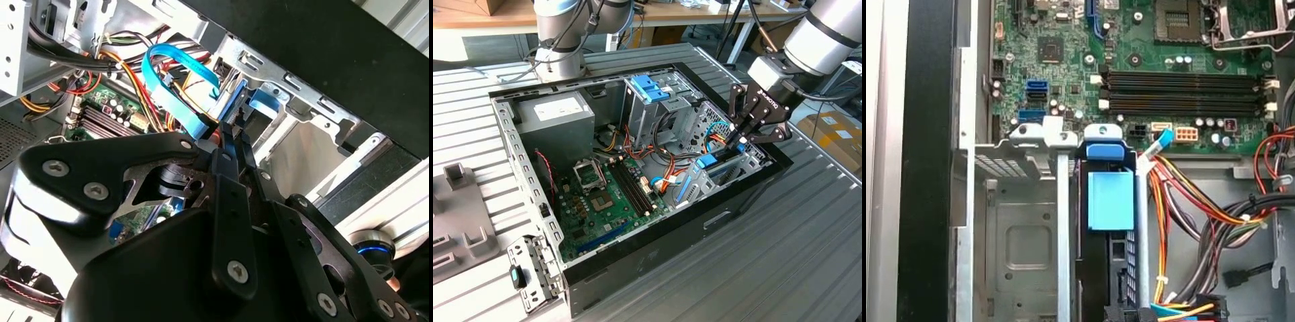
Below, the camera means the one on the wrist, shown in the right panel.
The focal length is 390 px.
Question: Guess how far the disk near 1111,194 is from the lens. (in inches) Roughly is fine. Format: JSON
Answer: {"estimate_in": 7}

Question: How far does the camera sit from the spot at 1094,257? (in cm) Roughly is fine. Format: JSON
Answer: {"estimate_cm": 17}

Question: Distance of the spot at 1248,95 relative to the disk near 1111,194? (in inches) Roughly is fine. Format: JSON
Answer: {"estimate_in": 8}

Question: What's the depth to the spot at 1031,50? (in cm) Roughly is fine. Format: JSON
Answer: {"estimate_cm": 33}

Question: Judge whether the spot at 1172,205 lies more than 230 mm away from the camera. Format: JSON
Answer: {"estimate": true}

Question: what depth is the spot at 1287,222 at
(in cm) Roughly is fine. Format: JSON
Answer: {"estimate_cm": 28}

